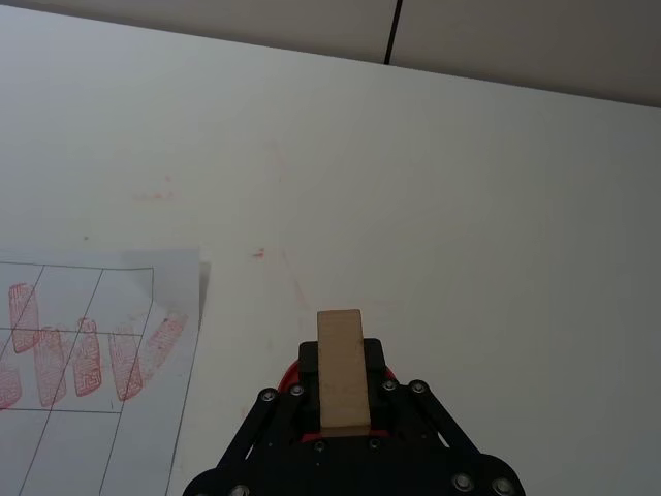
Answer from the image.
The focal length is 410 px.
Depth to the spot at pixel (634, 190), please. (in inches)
11.9 inches
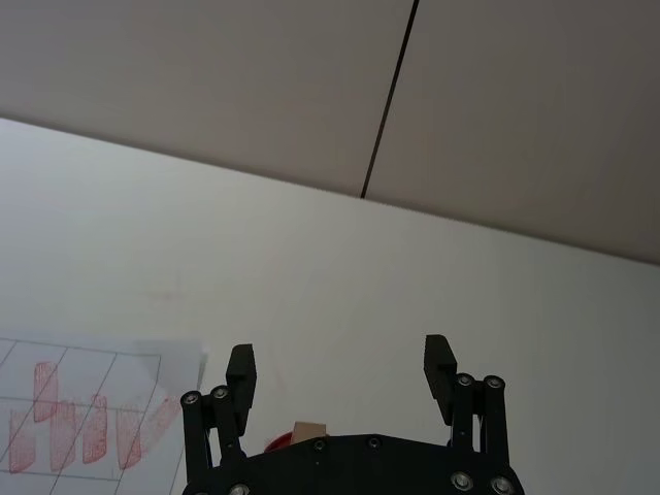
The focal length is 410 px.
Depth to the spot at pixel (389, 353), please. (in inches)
12.2 inches
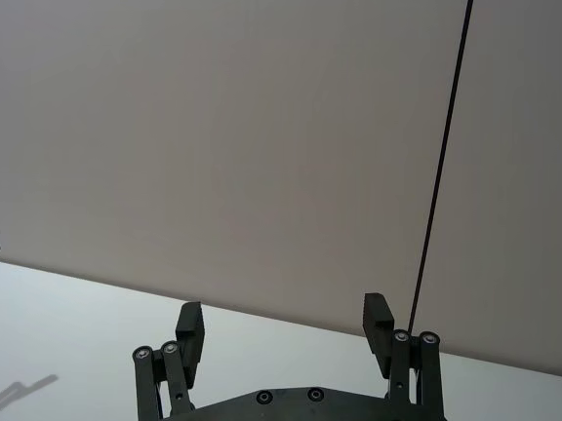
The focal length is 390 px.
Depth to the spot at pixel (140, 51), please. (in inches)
15.8 inches
